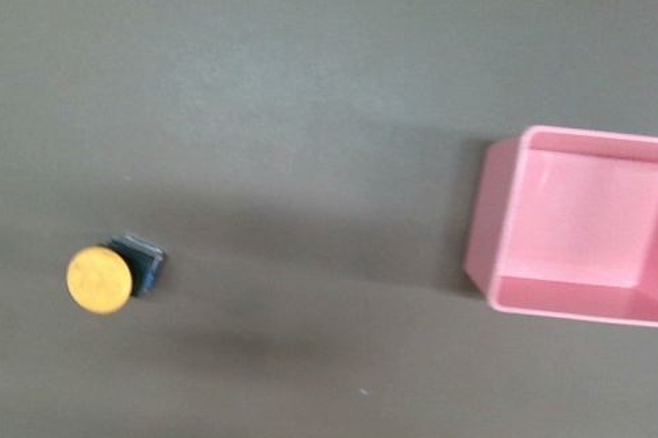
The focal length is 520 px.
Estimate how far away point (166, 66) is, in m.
0.352
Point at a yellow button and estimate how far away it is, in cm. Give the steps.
Position in the image: (99, 276)
Opposite edges: (75, 255), (124, 304)
Size in pixels = sqrt((124 - 75)**2 + (304 - 255)**2) = 69 px
True size ~ 4.0 cm
Depth = focal length * true size / size in pixels = 520 * 4.0 / 69 = 30.1 cm
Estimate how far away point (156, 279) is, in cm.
38.8
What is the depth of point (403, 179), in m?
0.368
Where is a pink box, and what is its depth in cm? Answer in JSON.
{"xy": [583, 230], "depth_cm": 37.3}
